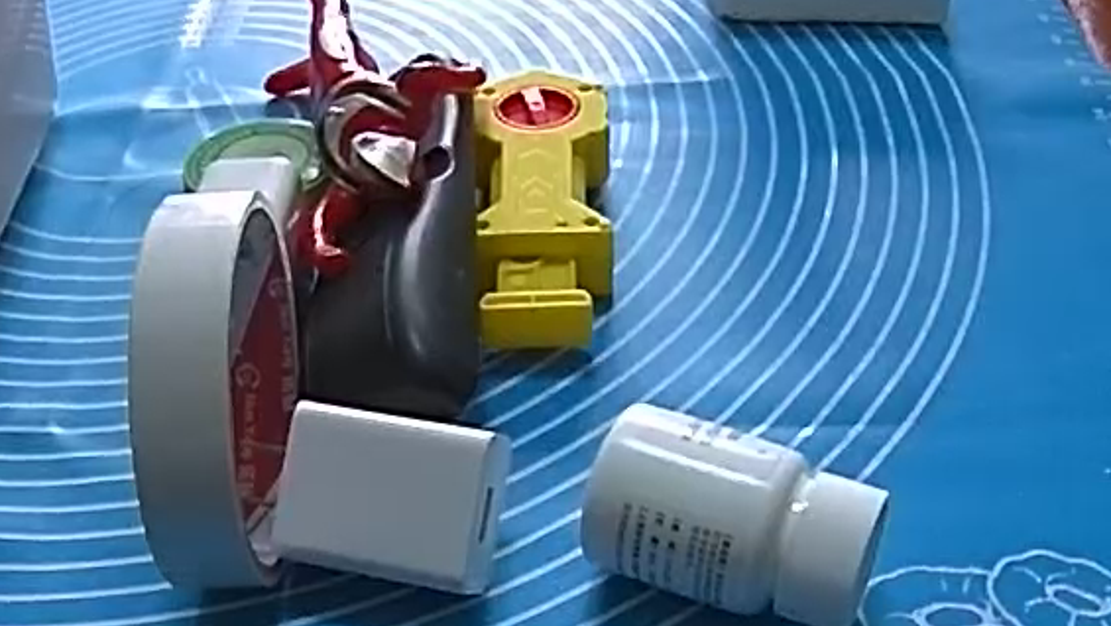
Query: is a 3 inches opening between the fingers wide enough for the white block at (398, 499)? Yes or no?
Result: yes
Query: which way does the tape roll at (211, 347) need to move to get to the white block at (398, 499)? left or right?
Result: right
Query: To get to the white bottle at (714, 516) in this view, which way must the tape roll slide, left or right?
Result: right
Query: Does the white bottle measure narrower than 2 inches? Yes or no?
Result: yes
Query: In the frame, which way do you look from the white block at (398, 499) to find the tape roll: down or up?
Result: up
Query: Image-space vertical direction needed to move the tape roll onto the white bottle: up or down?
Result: down
